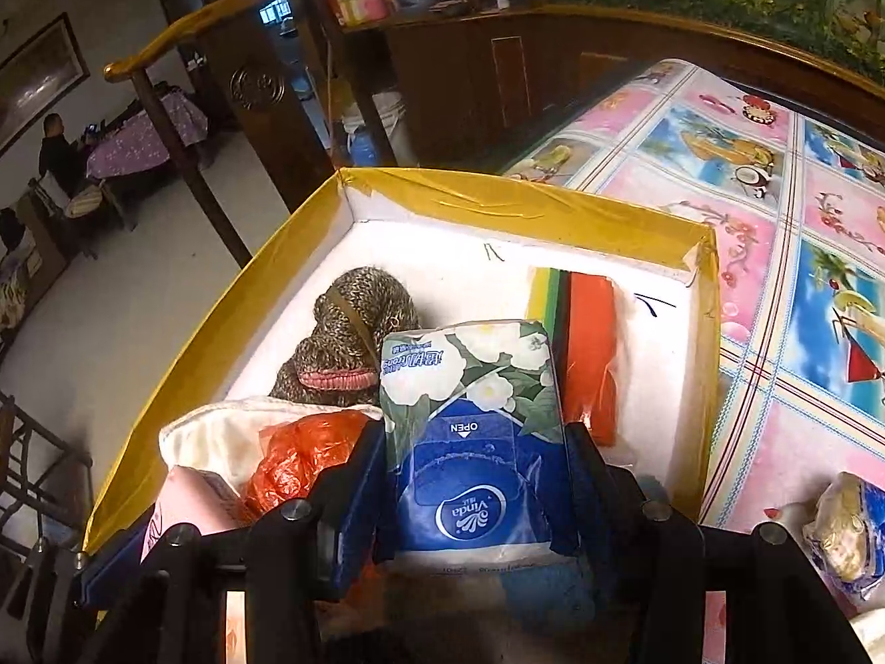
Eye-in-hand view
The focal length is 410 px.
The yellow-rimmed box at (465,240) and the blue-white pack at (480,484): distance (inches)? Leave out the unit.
7
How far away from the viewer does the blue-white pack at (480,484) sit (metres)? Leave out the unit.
0.10
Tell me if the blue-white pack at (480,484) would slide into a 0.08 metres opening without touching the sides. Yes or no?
yes
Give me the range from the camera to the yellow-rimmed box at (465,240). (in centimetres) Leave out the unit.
25
